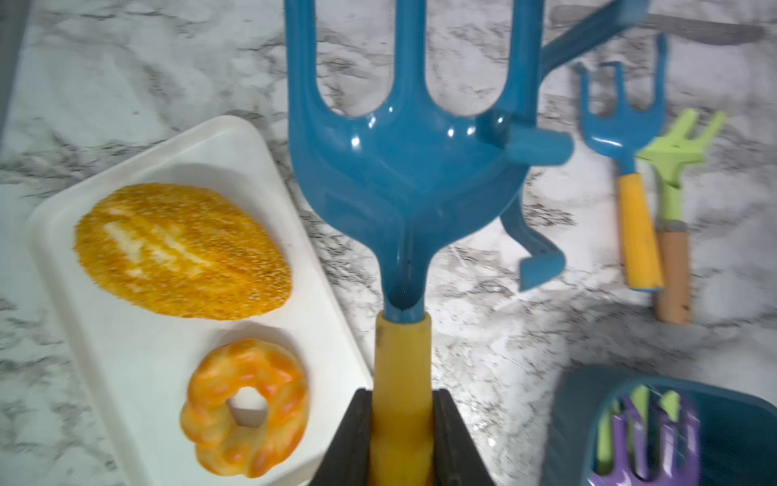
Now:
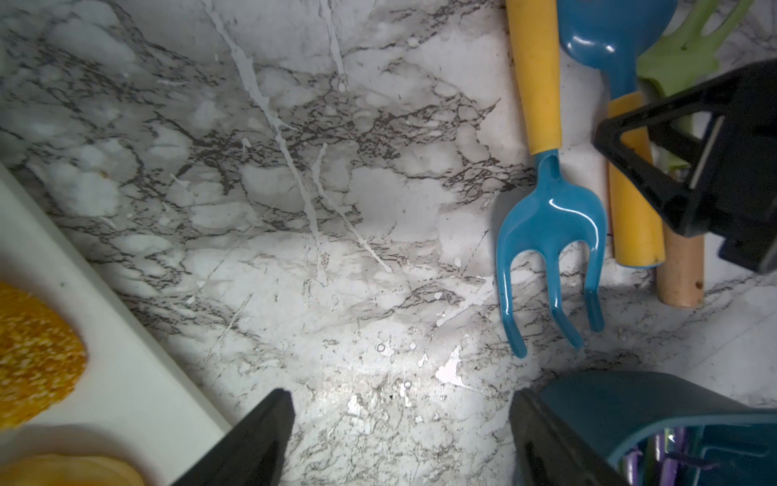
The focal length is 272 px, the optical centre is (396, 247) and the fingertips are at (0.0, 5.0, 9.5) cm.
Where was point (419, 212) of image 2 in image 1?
[488, 233]
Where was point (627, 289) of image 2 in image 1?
[641, 309]
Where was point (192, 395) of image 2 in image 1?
[342, 324]
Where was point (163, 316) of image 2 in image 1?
[332, 272]
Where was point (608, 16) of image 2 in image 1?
[615, 127]
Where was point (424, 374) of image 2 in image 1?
[482, 344]
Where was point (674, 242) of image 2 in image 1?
[672, 275]
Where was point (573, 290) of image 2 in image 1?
[597, 303]
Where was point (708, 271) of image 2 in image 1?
[711, 307]
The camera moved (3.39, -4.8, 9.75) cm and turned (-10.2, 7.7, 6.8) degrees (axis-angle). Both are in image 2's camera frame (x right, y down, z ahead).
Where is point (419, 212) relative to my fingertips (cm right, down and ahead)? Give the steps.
Match in image 1: (488, 233)
Lens distortion: small
With the camera's turn undone = (488, 233) rotated by (10.2, -7.7, -6.8) degrees = (446, 176)
Disparity in y = 176 - 212 = -36 px
Pixels from centre = 176 - 247 = -71 px
Depth = (focal length · move down - pixels from centre · move ahead) / disparity = (272 · (-4.8) - (-71) · 9.75) / (-36) = (-1305.6 - (-692.25)) / (-36) = -613.35 / (-36) = 17.0 cm
Right of the camera = (x - centre x) · depth / focal length = (419 - 396) · 17.0 / 272 = 1.4 cm
Down from the camera = (y - centre y) · depth / focal length = (212 - 247) · 17.0 / 272 = -2.2 cm
From the fingertips = (right, down, depth) - fingertips = (1.4, -2.2, 17.0) - (0.0, 5.0, 9.5) = (1.4, -7.2, 7.5) cm
Is that point where the fingertips would close? no
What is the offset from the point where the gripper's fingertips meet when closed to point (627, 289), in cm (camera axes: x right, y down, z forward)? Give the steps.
Match in image 1: (641, 309)
Lens distortion: small
With the camera's turn undone = (641, 309) rotated by (10.2, -7.7, -6.8) degrees = (581, 232)
Disparity in y = 232 - 289 = -57 px
Pixels from centre = 232 - 247 = -15 px
Depth = (focal length · move down - pixels from centre · move ahead) / disparity = (272 · (-4.8) - (-15) · 9.75) / (-57) = (-1305.6 - (-146.25)) / (-57) = -1159.35 / (-57) = 20.3 cm
Right of the camera ≈ 17.2 cm
Down from the camera ≈ 2.9 cm
From the fingertips = (right, down, depth) - fingertips = (17.2, 2.9, 20.3) - (0.0, 5.0, 9.5) = (17.2, -2.1, 10.8) cm
Is that point where the fingertips would close? no
